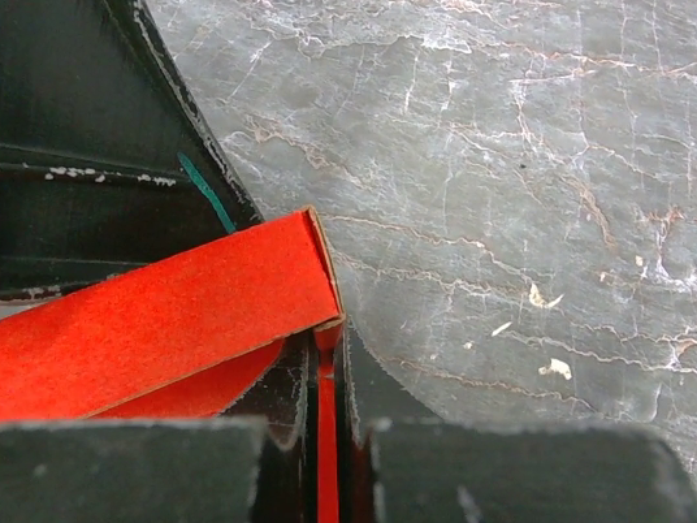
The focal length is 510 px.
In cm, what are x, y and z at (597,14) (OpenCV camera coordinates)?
(10.6, -10.5, 21.9)

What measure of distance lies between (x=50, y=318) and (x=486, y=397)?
0.428 feet

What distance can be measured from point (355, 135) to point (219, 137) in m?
0.052

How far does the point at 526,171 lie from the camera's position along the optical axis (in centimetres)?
19.4

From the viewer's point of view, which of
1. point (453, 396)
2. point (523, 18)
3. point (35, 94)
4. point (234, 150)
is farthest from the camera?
point (523, 18)

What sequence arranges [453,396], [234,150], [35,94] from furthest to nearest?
[234,150] > [453,396] > [35,94]

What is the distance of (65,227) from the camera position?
10.1 cm

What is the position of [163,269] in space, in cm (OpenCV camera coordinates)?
(-3.7, 0.2, 10.1)

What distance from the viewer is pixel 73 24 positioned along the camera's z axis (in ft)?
0.296

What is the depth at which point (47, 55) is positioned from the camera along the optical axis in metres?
0.089

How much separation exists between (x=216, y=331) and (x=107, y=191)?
0.128ft

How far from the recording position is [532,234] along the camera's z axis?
18.6 cm

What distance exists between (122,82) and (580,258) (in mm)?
158

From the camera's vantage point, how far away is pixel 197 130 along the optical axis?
112 mm

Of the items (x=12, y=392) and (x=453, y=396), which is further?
(x=453, y=396)

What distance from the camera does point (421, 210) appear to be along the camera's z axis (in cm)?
18.7

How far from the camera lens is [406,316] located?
0.573 feet

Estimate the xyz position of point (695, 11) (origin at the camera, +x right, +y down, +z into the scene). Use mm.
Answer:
(150, -108, 222)

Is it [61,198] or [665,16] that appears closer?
[61,198]

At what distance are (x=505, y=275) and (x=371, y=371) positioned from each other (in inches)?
3.85

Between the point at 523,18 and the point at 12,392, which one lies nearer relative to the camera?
the point at 12,392

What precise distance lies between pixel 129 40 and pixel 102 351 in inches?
2.36

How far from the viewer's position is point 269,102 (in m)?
0.197
